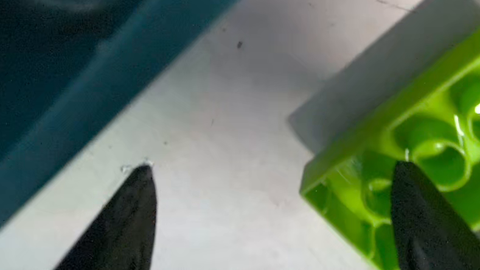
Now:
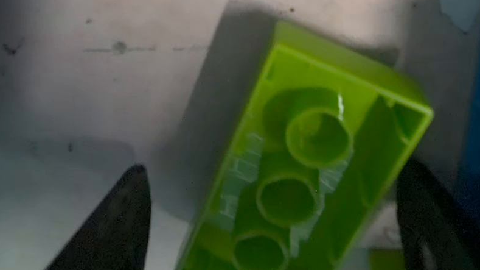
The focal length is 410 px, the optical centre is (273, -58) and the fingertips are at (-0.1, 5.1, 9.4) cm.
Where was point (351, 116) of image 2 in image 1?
out of view
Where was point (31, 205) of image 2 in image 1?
[180, 79]
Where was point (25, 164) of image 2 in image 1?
[193, 43]
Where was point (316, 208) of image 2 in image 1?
[458, 182]
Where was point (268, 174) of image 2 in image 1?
[432, 137]
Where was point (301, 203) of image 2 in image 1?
[450, 173]
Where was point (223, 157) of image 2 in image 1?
[378, 109]
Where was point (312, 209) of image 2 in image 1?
[456, 182]
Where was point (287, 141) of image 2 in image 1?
[458, 116]
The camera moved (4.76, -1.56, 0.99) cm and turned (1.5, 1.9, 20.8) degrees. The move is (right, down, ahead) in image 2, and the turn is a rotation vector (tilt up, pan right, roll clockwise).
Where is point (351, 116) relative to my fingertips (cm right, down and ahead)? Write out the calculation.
Same point in image 1: out of view, so can't triangulate
Depth ≈ 8.7 cm
Right of the camera ≈ 1.7 cm
Down from the camera ≈ 3.4 cm
Offset = (right, down, depth) − fingertips = (1.7, 3.4, 8.7) − (-0.1, 5.1, 9.4) = (1.8, -1.7, -0.7) cm
Between the fingers? maybe
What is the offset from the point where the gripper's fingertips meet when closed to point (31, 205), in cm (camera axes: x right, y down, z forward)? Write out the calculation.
Same point in image 1: (180, 79)
Lens distortion: small
Without the rotation = (180, 79) rotated by (-1.5, -1.9, -20.8) degrees = (223, 119)
Shift in x = 223 − 31 = 192 px
Pixels from centre = 223 − 273 = -50 px
Depth = (focal length × move right − pixels from centre × move ahead) / shift = (410 × 4.76 − (-50) × 0.99) / 192 = (1951.6 − (-49.5)) / 192 = 2001.1 / 192 = 10.4 cm
Right of the camera ≈ -6.1 cm
Down from the camera ≈ 6.2 cm
Offset = (right, down, depth) − fingertips = (-6.1, 6.2, 10.4) − (-0.1, 5.1, 9.4) = (-6.0, 1.1, 1.0) cm
Between the fingers? no
